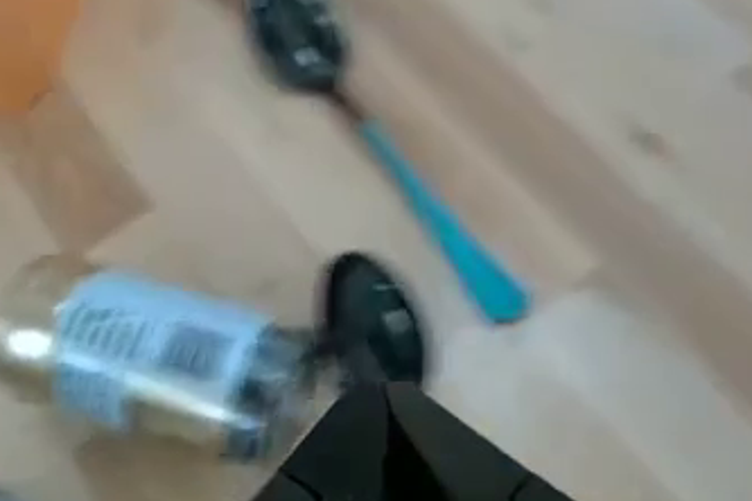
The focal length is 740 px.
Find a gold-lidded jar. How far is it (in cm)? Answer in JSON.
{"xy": [156, 359], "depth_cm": 25.3}
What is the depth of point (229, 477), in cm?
29.3
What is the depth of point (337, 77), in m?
0.35
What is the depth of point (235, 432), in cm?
24.7
